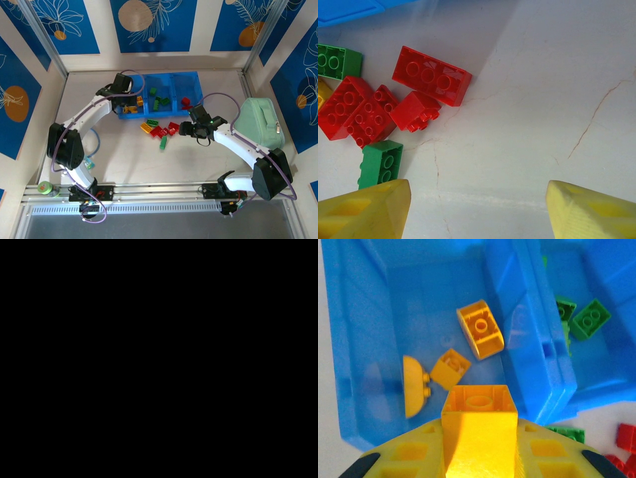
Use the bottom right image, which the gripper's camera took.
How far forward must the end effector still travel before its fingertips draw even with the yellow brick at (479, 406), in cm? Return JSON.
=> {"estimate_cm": 0.5}
